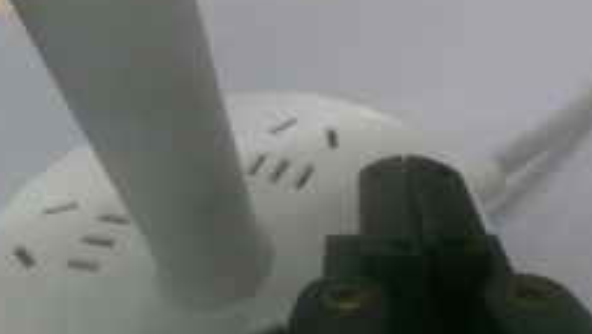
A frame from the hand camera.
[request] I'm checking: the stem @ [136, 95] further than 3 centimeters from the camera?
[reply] Yes
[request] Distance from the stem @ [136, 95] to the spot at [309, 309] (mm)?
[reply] 38 millimeters
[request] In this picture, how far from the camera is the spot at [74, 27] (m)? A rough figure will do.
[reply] 0.07 meters
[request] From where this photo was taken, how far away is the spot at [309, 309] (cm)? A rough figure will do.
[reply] 7 centimeters
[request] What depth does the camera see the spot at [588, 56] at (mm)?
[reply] 196 millimeters
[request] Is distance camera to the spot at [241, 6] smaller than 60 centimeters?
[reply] Yes
